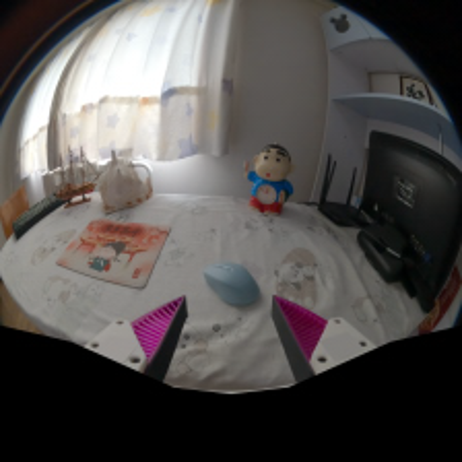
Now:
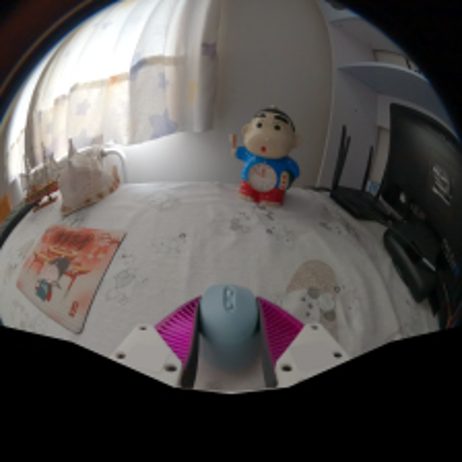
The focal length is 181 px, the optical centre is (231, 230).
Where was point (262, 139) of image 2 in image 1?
[268, 167]
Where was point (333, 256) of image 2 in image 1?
[314, 247]
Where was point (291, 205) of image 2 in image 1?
[287, 214]
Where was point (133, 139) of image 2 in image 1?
[162, 157]
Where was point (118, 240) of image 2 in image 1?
[166, 231]
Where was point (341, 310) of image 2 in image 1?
[318, 276]
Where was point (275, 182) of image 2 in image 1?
[275, 198]
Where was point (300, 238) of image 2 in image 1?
[291, 235]
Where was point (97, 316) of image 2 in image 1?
[159, 275]
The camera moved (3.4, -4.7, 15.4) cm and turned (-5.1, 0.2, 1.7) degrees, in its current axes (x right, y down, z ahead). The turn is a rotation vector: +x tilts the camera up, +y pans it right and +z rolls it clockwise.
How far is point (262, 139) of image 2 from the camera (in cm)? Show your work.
Match in image 1: (268, 167)
Lens distortion: too large to triangulate
Depth by eye ≈ 31.1 cm
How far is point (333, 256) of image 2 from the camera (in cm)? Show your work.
Match in image 1: (314, 247)
Lens distortion: too large to triangulate
Depth by eye ≈ 27.7 cm
